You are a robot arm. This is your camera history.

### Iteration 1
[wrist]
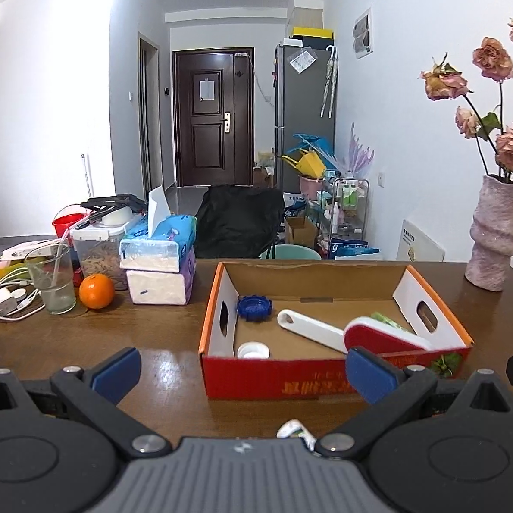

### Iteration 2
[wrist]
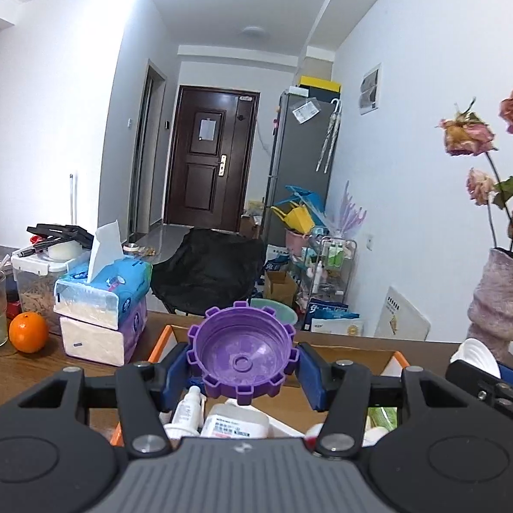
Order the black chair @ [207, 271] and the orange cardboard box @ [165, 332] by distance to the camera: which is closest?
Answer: orange cardboard box
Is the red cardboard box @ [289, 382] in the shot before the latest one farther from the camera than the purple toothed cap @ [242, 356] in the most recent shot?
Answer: Yes.
